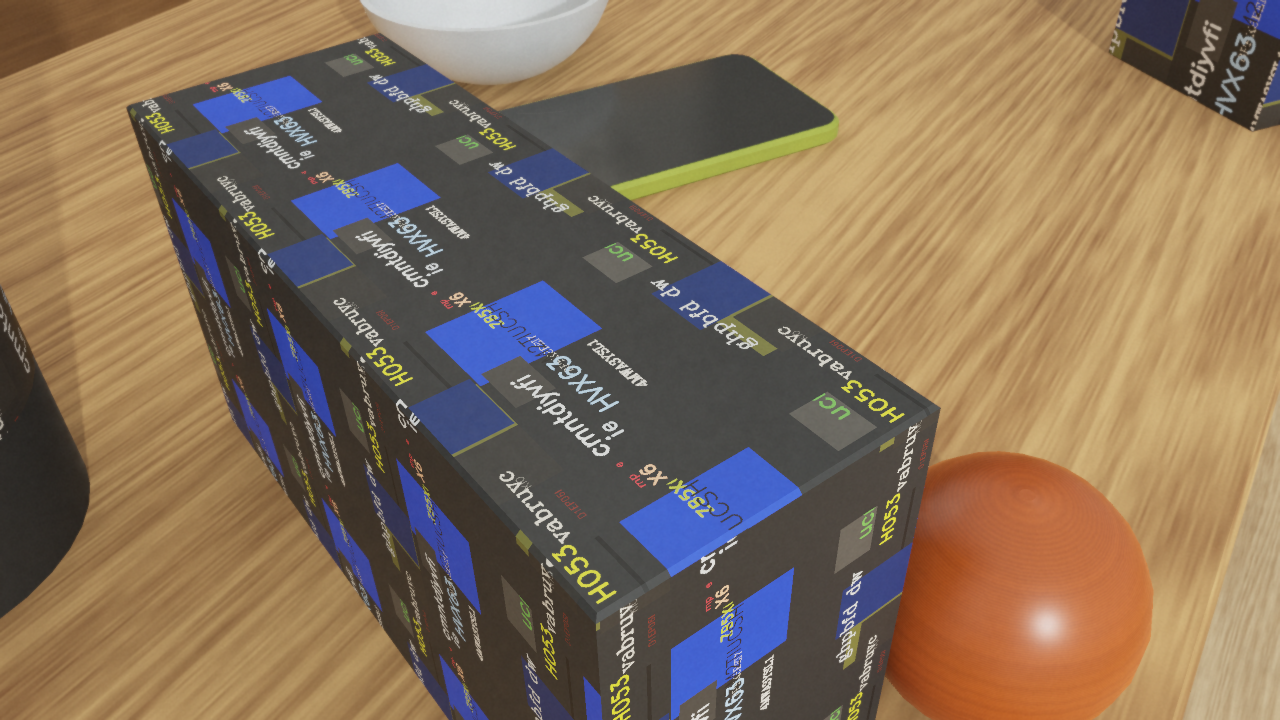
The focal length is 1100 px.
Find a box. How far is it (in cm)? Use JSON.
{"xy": [535, 405], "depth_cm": 16.6}
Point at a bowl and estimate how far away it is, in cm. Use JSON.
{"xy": [487, 46], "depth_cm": 43.1}
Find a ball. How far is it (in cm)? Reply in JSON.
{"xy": [1018, 595], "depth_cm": 19.4}
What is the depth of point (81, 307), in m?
0.351
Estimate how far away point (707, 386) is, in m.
0.168
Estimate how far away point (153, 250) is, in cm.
37.6
